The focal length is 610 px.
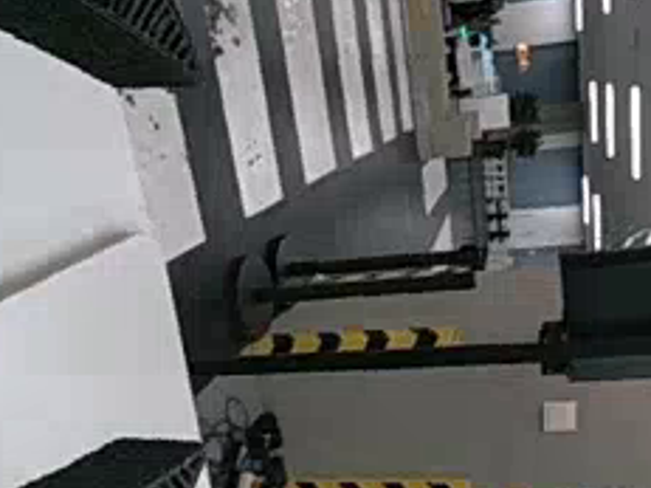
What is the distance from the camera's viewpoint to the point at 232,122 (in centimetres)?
247.0

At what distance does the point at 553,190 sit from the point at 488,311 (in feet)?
37.308

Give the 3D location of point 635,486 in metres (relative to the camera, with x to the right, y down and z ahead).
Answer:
(1.164, 0.919, 2.124)

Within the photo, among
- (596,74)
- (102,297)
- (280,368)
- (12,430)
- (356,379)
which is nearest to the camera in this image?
(12,430)

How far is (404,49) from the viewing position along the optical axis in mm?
5941

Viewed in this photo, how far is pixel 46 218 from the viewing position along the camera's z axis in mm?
483

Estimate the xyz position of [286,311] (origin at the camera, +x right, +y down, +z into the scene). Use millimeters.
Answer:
(-158, 292, 2686)

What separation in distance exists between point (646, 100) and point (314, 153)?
5.441m

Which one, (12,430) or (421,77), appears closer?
(12,430)

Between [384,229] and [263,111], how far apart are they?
2.146 meters

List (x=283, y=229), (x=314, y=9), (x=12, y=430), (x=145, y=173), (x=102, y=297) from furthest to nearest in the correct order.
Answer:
(x=314, y=9), (x=283, y=229), (x=145, y=173), (x=102, y=297), (x=12, y=430)

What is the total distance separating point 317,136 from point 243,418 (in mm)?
1624

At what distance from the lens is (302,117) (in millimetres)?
3184

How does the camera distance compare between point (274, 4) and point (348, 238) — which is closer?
point (274, 4)

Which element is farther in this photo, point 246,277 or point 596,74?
point 596,74

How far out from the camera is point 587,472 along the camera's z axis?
2.170 m

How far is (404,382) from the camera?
230.2 cm

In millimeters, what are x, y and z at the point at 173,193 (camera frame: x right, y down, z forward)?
(-470, -160, 2056)

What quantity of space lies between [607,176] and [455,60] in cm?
348.8

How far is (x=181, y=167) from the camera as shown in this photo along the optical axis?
210.2 centimetres

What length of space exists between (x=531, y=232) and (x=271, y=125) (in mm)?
11441

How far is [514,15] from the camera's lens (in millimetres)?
12508

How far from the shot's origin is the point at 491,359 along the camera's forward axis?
138.8cm
